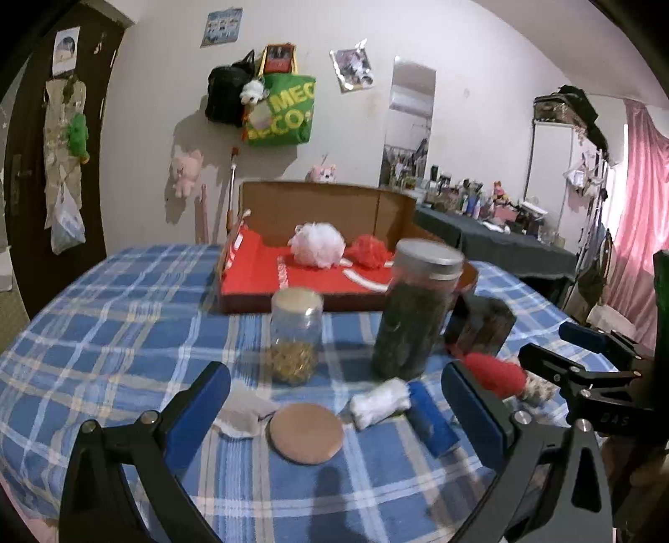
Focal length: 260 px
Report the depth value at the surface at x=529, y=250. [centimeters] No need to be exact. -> 99
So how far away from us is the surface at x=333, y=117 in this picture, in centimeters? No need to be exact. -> 116
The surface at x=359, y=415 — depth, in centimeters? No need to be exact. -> 18
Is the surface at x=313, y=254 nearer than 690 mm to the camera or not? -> yep
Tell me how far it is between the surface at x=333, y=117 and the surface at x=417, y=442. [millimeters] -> 1451
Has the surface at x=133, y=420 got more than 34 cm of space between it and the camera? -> nope
